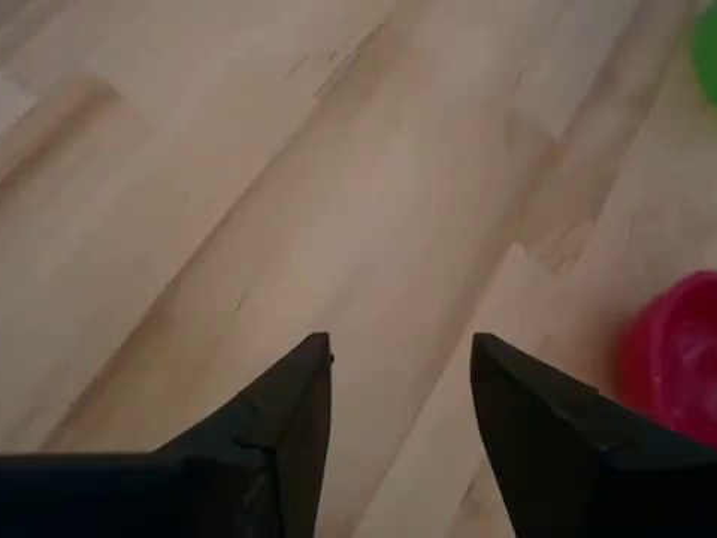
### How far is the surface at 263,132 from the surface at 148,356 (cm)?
12.1 cm

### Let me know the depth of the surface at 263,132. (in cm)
24.6 cm

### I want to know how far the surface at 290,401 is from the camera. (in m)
0.072 m

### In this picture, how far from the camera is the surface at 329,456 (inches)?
9.2 in

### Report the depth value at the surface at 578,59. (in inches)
13.1 in

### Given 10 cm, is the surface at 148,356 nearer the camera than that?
no

